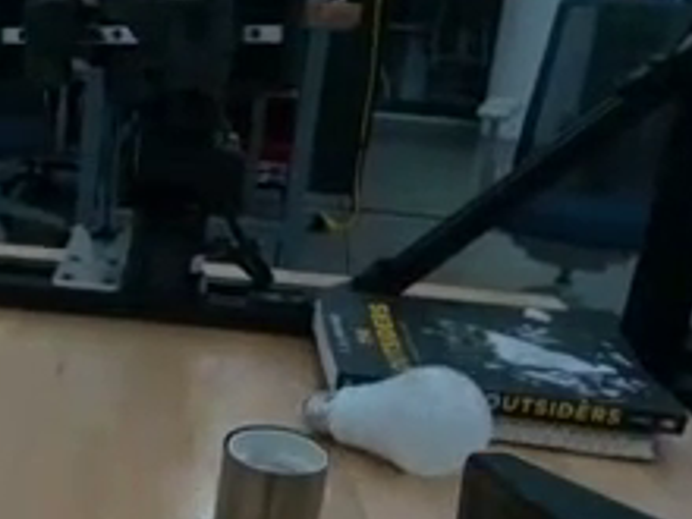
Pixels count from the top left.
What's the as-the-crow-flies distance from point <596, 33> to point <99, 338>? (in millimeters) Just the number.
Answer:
2148
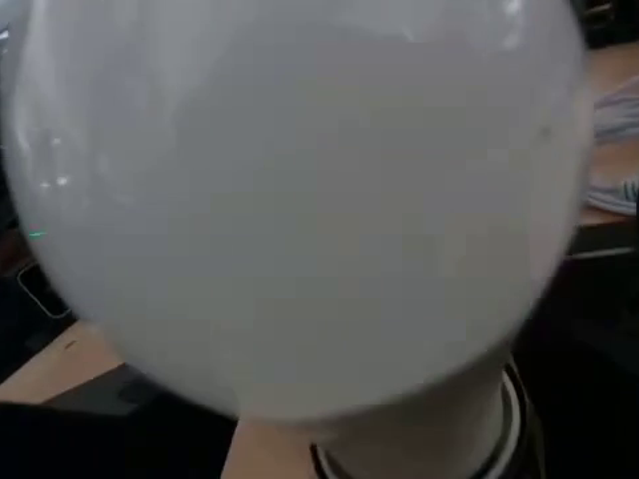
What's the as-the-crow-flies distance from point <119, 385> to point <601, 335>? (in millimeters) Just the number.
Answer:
84
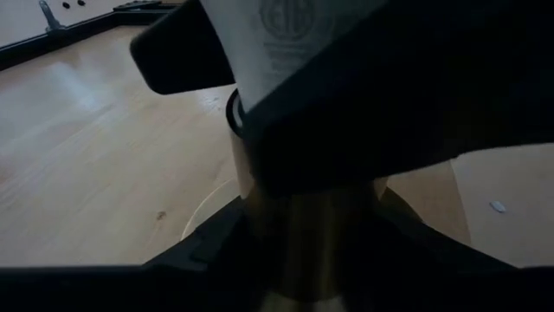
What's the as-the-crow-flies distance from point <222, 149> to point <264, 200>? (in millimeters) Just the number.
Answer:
123
